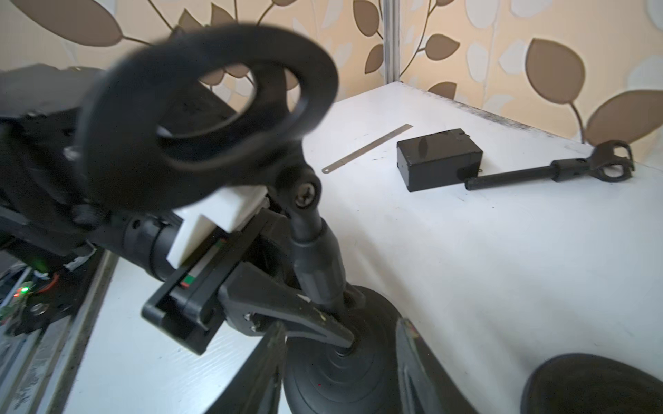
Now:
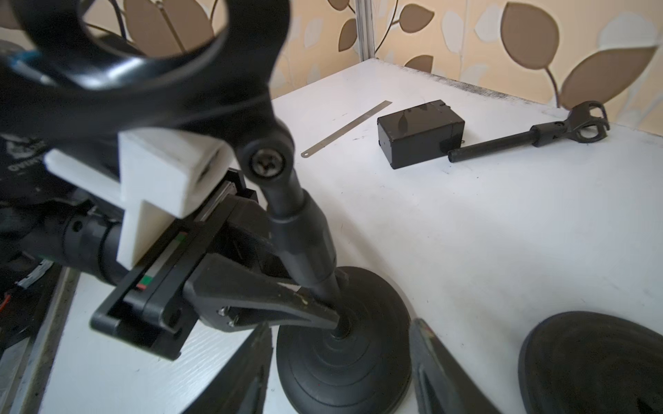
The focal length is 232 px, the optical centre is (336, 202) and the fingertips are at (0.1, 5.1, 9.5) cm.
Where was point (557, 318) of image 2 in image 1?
[565, 359]
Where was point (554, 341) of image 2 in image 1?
[560, 381]
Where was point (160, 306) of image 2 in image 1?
[198, 304]
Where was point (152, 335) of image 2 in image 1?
[187, 330]
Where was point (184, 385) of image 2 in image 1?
[199, 377]
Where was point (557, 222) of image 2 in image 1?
[573, 260]
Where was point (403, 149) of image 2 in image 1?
[420, 174]
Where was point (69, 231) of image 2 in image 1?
[129, 228]
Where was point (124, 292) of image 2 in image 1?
[170, 288]
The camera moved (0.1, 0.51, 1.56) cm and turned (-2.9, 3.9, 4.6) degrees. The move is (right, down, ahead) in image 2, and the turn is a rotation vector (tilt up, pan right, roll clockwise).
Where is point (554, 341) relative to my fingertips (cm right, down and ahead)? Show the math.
In image 1: (560, 381)
Lens distortion: small
Without the rotation = (560, 381) rotated by (2.9, -3.9, -4.6) degrees = (536, 337)
Disparity in x = 536 - 554 = -18 px
Pixels from centre = 536 - 336 = 200 px
Depth = (focal length * move right - pixels from centre * move ahead) / disparity = (232 * 0.1 - 200 * 1.56) / (-18) = (23.2 - 312) / (-18) = -288.8 / (-18) = 16.0 cm
Right of the camera ≈ 15.0 cm
Down from the camera ≈ 8.9 cm
From the fingertips = (right, down, depth) - fingertips = (15.0, 8.9, 16.0) - (0.1, 5.1, 9.5) = (14.9, 3.8, 6.5) cm
Between the fingers? no
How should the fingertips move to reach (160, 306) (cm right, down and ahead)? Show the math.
In image 1: (198, 304)
Lens distortion: small
Without the rotation = (198, 304) rotated by (2.9, -3.9, -4.6) degrees = (188, 306)
Disparity in x = 188 - 160 = 28 px
Pixels from centre = 188 - 336 = -148 px
Depth = (focal length * move right - pixels from centre * move ahead) / disparity = (232 * 0.1 - (-148) * 1.56) / 28 = (23.2 - (-230.88)) / 28 = 254.08 / 28 = 9.1 cm
Right of the camera ≈ -6.9 cm
Down from the camera ≈ 3.8 cm
From the fingertips = (right, down, depth) - fingertips = (-6.9, 3.8, 9.1) - (0.1, 5.1, 9.5) = (-7.0, -1.3, -0.4) cm
Between the fingers? no
